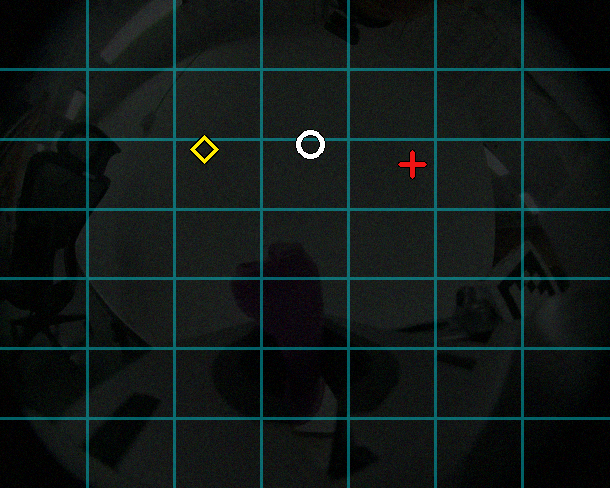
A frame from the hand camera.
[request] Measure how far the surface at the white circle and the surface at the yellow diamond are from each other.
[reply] 384 millimetres.
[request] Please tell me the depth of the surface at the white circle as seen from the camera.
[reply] 411 millimetres.
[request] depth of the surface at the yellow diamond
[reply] 411 millimetres.
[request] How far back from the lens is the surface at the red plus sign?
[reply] 408 millimetres.
